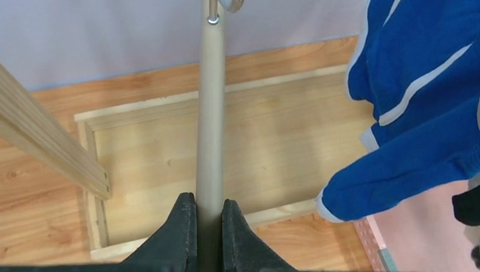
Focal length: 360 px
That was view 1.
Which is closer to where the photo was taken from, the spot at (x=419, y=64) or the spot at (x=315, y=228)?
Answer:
the spot at (x=419, y=64)
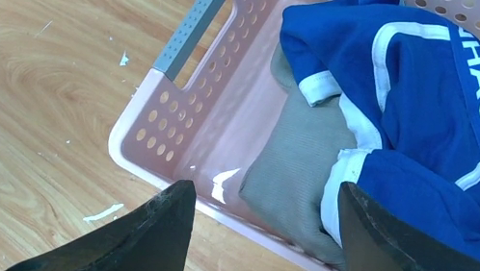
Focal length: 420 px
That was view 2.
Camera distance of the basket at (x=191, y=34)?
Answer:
about 11.1 inches
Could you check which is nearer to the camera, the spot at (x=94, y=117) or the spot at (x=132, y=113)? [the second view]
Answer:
the spot at (x=132, y=113)
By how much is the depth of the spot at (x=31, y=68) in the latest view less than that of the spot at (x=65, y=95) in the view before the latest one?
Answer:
8.9 inches
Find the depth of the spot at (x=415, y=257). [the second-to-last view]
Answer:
about 23.0 inches
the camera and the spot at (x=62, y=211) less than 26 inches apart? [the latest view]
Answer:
yes
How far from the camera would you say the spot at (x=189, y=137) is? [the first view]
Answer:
about 24.3 inches
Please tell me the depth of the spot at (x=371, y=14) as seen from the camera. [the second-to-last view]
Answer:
about 15.5 inches
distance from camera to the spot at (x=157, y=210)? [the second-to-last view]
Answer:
about 22.1 inches
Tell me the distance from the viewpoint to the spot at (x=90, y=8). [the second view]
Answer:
about 16.2 inches
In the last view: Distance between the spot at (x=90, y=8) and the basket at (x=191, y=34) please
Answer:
about 7.1 inches
